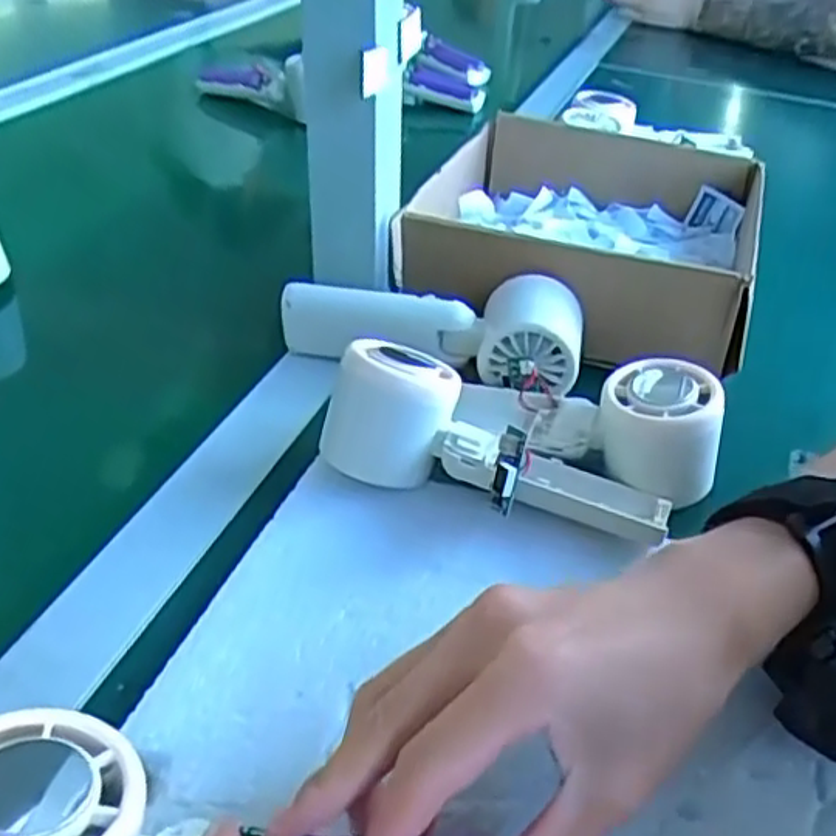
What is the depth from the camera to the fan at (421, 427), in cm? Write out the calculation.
Edge pixels: (325, 418), (671, 505)
Actual span across the line of sight ~ 16.2 cm
Span in pixels = sqrt((671 - 325)**2 + (505 - 418)**2) = 357 px
Focal length ~ 870 px
Distance = focal length * actual span / span in pixels = 870 * 16.2 / 357 = 39.5 cm
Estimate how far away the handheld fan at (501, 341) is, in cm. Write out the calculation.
Edge pixels: (282, 289), (582, 343)
Actual span across the line of sight ~ 17.1 cm
Span in pixels = sqrt((582 - 282)**2 + (343 - 289)**2) = 305 px
Distance = focal length * actual span / span in pixels = 870 * 17.1 / 305 = 48.8 cm
